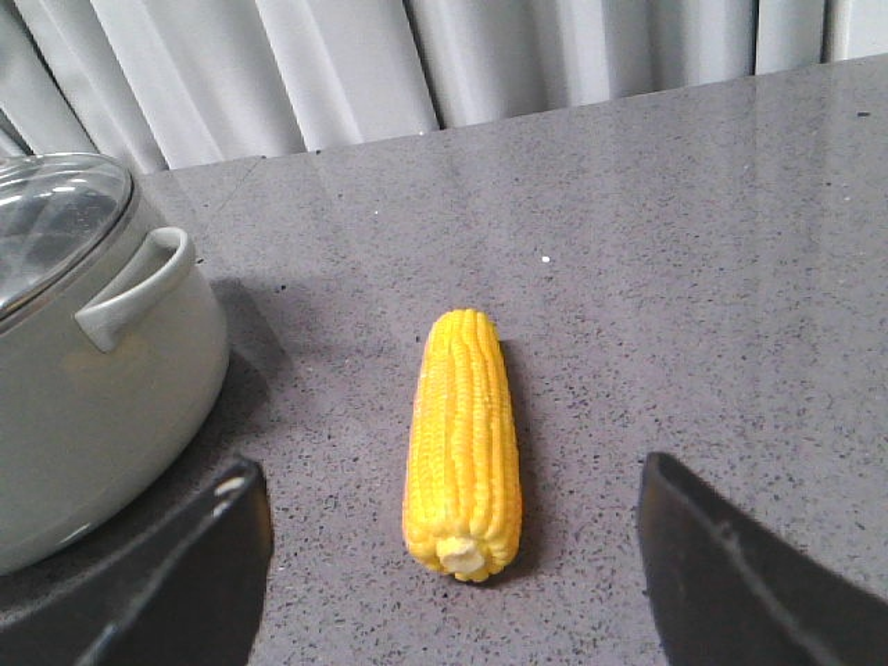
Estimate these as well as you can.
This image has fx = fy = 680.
(1) Set the gripper width for the corn seen at [461, 486]: how wide is it?
Solution: Around 4.8 centimeters
(2) what depth is the corn seen at [461, 486] at
Solution: Around 27.9 centimeters
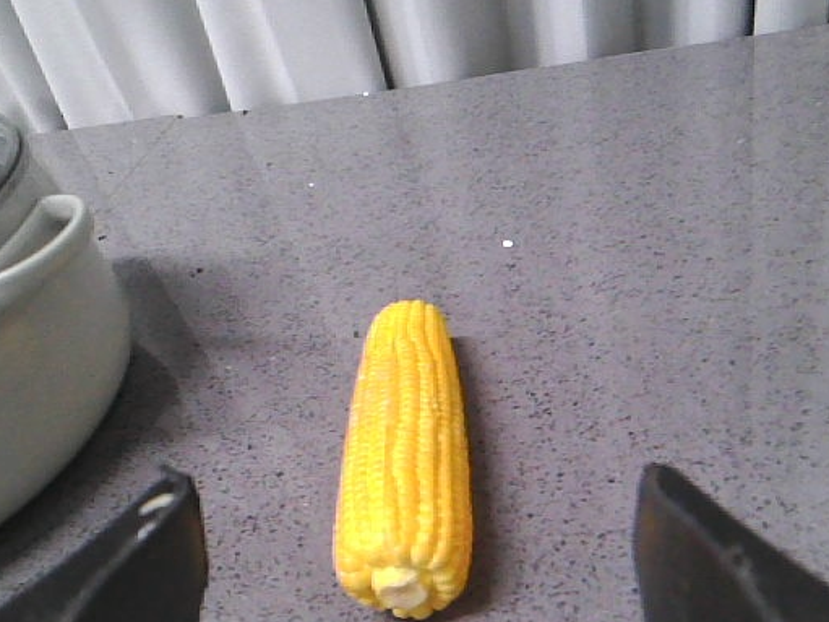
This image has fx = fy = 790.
(3) what depth is the corn seen at [401, 539] at
Solution: Around 27.2 centimeters
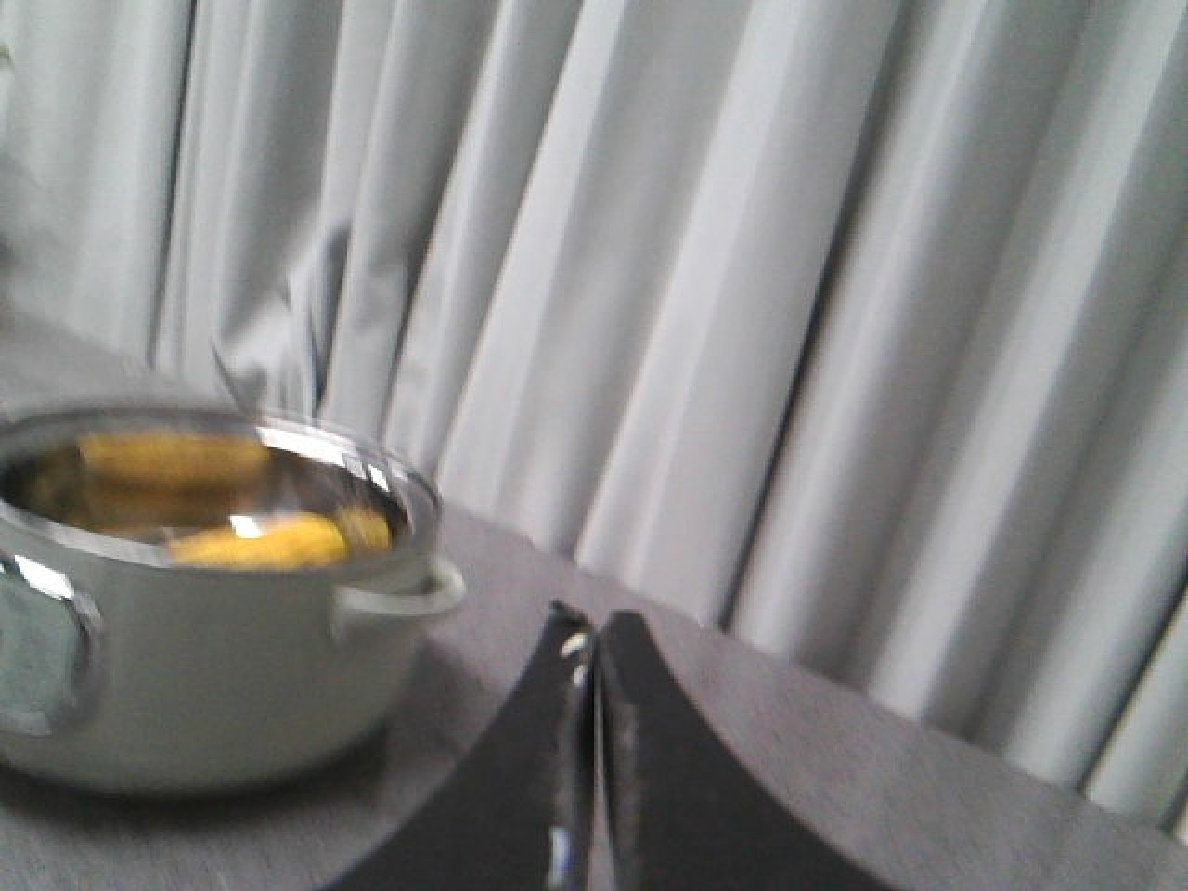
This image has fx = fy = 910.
(4) what depth is the corn seen at [167, 459] at
Solution: Around 57.1 centimeters
